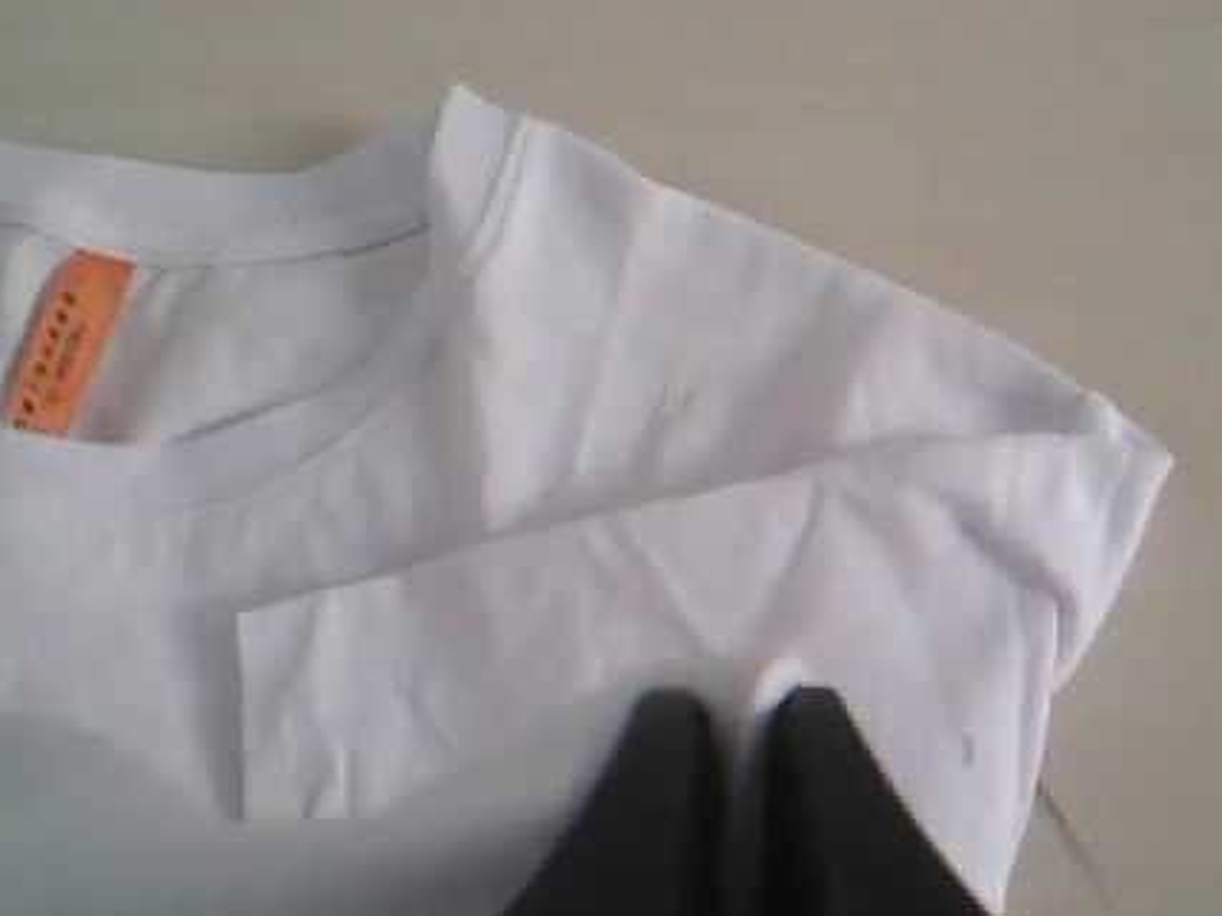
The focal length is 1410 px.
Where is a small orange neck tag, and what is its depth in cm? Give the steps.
Pixel: (78, 310)
Opposite edges: (33, 430), (98, 256)
Apparent size = sqrt((98 - 33)**2 + (430 - 256)**2) = 186 px
Physical size ~ 4.6 cm
Distance = focal length * physical size / apparent size = 1410 * 4.6 / 186 = 34.9 cm
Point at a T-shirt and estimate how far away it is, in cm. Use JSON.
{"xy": [473, 433], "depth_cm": 29.9}
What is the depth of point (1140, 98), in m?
0.302
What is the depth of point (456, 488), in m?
0.299
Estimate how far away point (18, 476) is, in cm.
32.2
